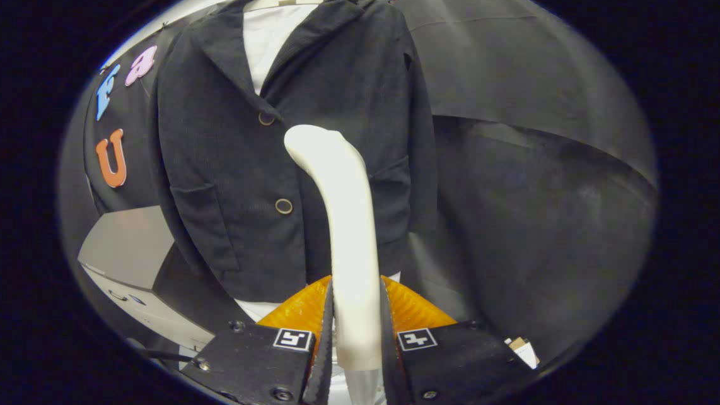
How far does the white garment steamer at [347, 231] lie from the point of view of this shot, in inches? 5.0 in.
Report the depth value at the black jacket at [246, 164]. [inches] 8.4 in.
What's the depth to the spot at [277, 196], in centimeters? 24.2 cm.
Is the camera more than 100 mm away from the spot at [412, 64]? Yes.
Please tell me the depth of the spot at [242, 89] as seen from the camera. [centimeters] 15.3 cm.
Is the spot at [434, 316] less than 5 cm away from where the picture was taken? No.
